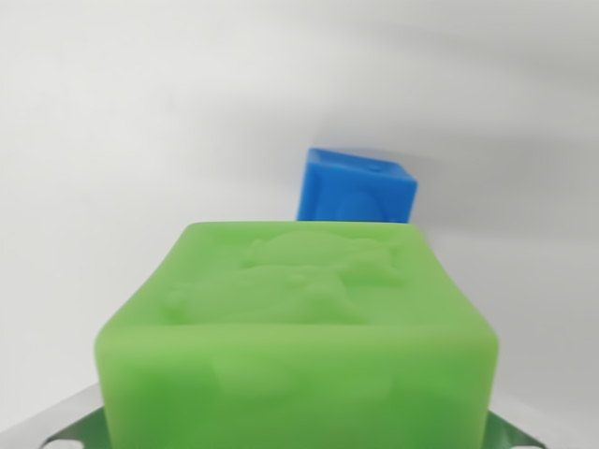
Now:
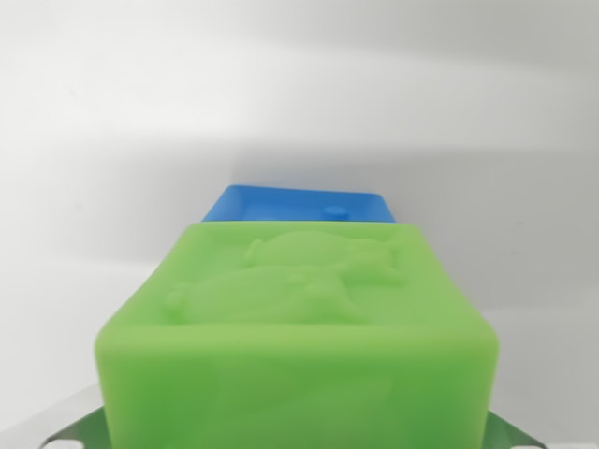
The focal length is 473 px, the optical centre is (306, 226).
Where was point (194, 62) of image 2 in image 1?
[301, 73]
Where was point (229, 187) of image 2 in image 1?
[311, 149]
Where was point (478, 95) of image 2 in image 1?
[462, 112]
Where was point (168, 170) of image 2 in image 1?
[275, 135]
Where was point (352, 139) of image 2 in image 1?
[386, 129]
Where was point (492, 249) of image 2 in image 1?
[460, 205]
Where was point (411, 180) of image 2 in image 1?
[417, 157]
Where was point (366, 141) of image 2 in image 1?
[394, 131]
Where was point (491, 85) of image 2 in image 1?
[470, 107]
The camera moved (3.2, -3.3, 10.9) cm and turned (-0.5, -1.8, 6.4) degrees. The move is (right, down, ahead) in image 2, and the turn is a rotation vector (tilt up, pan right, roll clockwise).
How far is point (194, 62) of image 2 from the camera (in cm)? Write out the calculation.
Same point in image 1: (301, 73)
Lens distortion: small
Without the rotation = (301, 73) rotated by (0.5, 1.8, -6.4) degrees = (299, 69)
Shift in x = 299 - 194 = 105 px
Pixels from centre = 299 - 306 = -7 px
Depth = (focal length × move right - pixels from centre × move ahead) / shift = (473 × 3.2 - (-7) × 10.9) / 105 = (1513.6 - (-76.3)) / 105 = 1589.9 / 105 = 15.1 cm
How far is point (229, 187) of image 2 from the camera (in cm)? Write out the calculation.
Same point in image 1: (311, 149)
Lens distortion: small
Without the rotation = (311, 149) rotated by (0.5, 1.8, -6.4) degrees = (317, 144)
Shift in x = 317 - 229 = 88 px
Pixels from centre = 317 - 306 = 11 px
Depth = (focal length × move right - pixels from centre × move ahead) / shift = (473 × 3.2 - 11 × 10.9) / 88 = (1513.6 - 119.9) / 88 = 1393.7 / 88 = 15.8 cm
